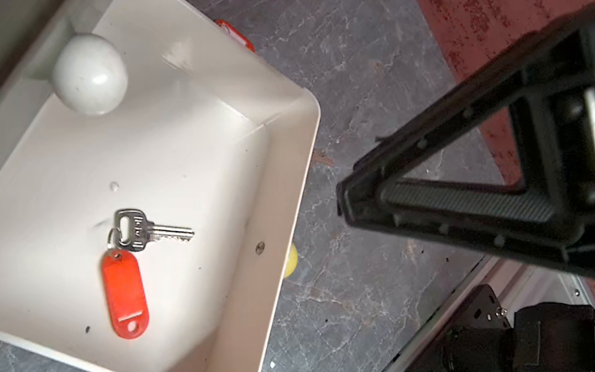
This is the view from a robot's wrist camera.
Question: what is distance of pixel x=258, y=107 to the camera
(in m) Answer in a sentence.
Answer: From where the picture was taken, pixel x=258, y=107 is about 0.330 m away.

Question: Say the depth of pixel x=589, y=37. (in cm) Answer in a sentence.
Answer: Along the camera's viewing axis, pixel x=589, y=37 is 11.9 cm out.

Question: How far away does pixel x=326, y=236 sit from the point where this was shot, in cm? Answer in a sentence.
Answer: Along the camera's viewing axis, pixel x=326, y=236 is 45.8 cm out.

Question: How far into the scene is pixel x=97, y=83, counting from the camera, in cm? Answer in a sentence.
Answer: Seen from the camera, pixel x=97, y=83 lies at a depth of 15.8 cm.

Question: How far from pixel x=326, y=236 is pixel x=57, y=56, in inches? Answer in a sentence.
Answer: Going straight from pixel x=57, y=56 to pixel x=326, y=236 covers 13.3 in.

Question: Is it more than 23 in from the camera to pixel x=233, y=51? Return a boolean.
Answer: false

